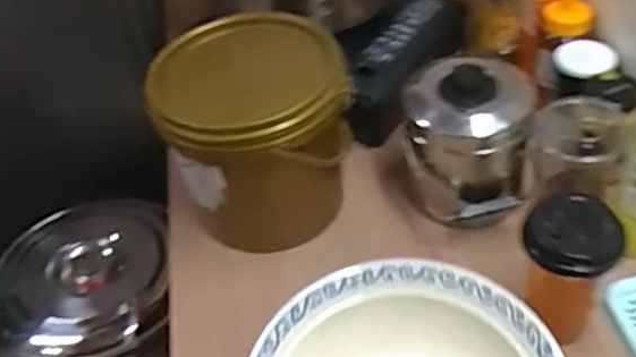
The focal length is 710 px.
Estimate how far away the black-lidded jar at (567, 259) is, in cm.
64.0
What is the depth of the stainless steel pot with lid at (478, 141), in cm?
76.9
